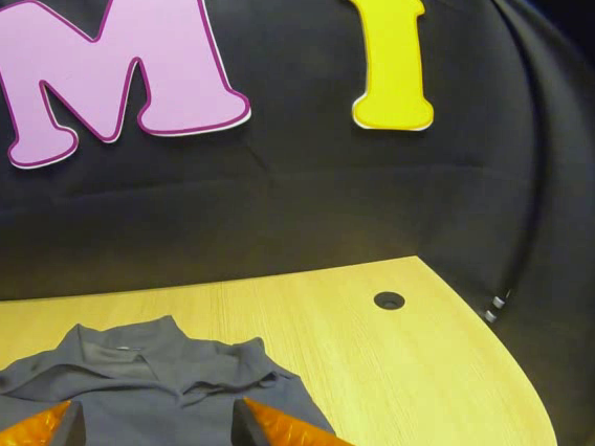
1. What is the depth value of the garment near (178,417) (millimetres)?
310 mm
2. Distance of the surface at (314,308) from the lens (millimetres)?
575 mm
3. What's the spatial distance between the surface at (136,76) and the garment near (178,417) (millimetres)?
499 mm
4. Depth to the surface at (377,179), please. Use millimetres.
599 mm
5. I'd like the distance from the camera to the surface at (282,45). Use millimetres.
425 mm
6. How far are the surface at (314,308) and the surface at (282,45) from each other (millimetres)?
471 mm
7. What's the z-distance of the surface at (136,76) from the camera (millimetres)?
384 mm
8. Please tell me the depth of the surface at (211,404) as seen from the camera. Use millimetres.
334 mm
